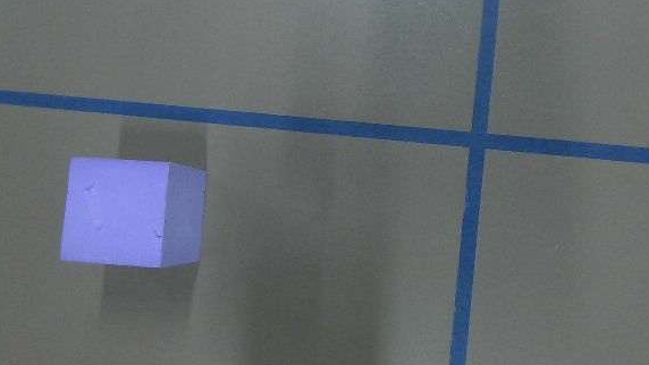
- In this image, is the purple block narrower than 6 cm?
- No
